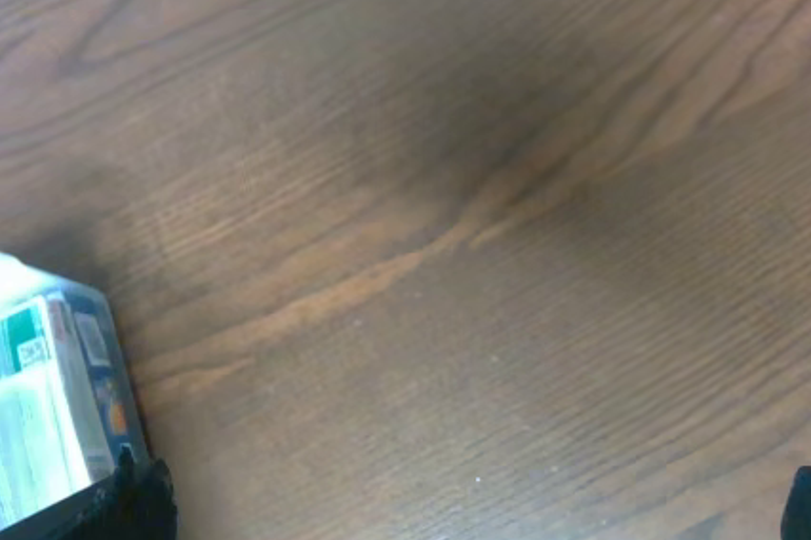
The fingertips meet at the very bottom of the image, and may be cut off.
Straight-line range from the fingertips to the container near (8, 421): 318 millimetres.
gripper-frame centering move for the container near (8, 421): Left by 237 millimetres / down by 117 millimetres.
